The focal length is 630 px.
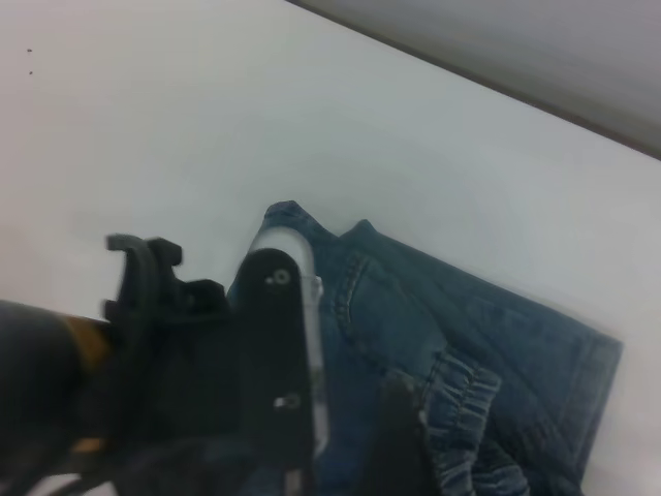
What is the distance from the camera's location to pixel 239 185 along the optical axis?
0.534 m

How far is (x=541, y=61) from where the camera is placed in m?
0.531

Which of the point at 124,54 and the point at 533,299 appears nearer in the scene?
the point at 533,299

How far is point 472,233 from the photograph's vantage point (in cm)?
49.0

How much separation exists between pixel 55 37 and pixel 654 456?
0.619 m

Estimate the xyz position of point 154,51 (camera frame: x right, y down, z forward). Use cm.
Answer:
(-15.9, -18.9, 59.0)

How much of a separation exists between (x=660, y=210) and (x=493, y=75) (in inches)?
7.36

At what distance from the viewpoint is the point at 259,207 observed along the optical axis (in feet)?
1.722

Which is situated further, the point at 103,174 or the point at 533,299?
the point at 103,174

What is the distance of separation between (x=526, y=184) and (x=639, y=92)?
0.390 feet

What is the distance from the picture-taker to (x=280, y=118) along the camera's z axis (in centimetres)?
54.9

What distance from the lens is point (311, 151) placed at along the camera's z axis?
0.534 m

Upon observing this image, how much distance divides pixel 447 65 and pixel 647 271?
24.7cm

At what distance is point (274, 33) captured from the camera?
57.8cm

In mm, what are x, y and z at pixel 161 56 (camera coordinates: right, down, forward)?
(-152, -184, 587)

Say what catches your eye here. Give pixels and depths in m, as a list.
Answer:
- waistband (466,409): 0.444 m

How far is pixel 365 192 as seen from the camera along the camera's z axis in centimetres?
51.5
